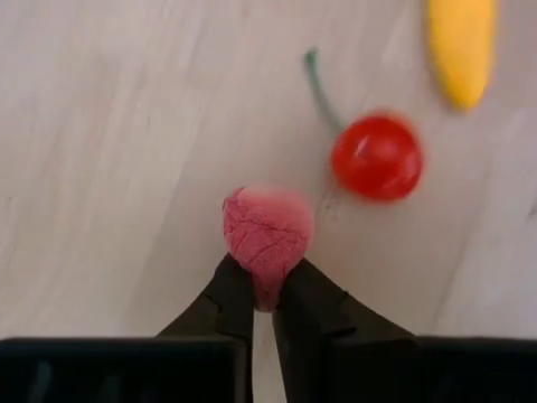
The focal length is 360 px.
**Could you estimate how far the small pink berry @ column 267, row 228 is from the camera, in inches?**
It's roughly 3.6 in from the lens.

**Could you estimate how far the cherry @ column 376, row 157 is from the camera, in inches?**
It's roughly 3.7 in from the lens.

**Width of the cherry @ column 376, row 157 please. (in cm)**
That'd be about 2.4 cm.

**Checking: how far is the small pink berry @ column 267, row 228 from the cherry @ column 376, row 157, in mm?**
approx 35 mm

